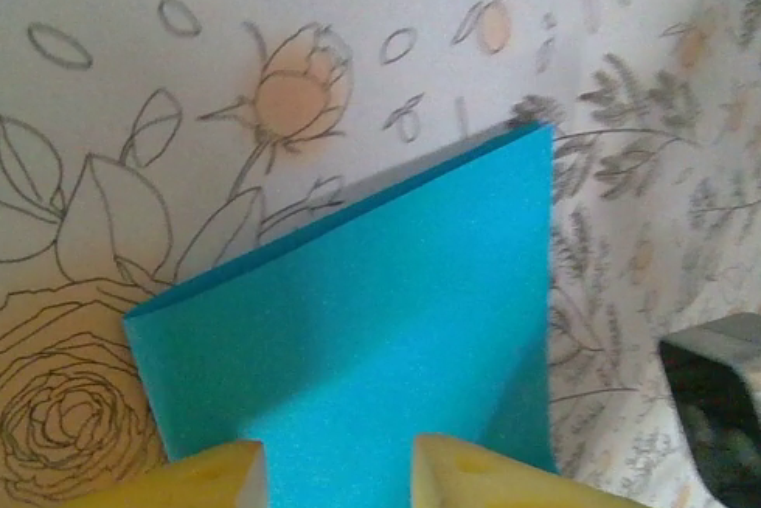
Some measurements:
TCP to the teal paper at (387, 323), side/vertical/depth components? Measure in centimeters. 0.9 centimetres right, 0.9 centimetres up and 2.7 centimetres forward in the gripper frame.
